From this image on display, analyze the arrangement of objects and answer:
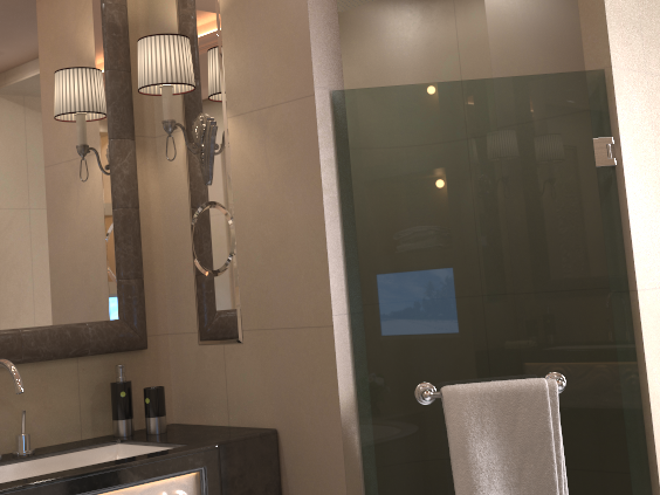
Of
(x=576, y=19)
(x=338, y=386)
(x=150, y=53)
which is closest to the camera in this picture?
(x=338, y=386)

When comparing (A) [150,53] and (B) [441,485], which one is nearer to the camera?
(A) [150,53]

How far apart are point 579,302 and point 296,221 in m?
3.62

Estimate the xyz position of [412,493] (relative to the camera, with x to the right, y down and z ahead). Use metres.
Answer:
(0.46, 1.37, 5.94)

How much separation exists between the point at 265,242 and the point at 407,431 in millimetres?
3240

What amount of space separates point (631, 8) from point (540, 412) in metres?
1.21

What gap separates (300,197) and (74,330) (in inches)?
31.0

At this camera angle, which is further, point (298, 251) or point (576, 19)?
point (576, 19)

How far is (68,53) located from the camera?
3.15 meters

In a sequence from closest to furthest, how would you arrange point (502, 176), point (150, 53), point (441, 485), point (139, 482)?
1. point (139, 482)
2. point (150, 53)
3. point (441, 485)
4. point (502, 176)

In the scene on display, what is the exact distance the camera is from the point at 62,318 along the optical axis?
10.1 ft

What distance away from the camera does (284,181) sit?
116 inches

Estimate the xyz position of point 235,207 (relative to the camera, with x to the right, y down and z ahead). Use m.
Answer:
(-0.28, -0.12, 3.11)

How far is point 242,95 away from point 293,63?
0.75ft

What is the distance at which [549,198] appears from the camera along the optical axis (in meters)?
6.33

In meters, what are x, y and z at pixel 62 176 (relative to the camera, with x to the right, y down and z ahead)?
(-0.80, -0.21, 3.10)

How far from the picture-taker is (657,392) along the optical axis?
9.55ft

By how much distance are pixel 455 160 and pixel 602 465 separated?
1.98 m

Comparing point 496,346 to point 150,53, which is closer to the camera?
point 150,53

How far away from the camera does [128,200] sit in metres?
3.24

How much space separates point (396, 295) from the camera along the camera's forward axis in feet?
20.4

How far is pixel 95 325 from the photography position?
313 cm

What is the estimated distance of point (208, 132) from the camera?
125 inches
